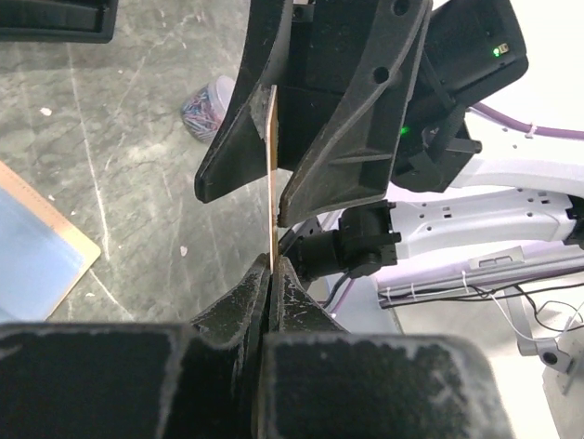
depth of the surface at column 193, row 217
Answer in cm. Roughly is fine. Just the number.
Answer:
38
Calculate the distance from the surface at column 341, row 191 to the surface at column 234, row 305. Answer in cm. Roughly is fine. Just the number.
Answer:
11
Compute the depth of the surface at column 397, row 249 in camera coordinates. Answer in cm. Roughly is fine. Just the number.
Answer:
45
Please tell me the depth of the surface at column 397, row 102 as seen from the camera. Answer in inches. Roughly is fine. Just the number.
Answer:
7
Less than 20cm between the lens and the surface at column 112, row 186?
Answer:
No
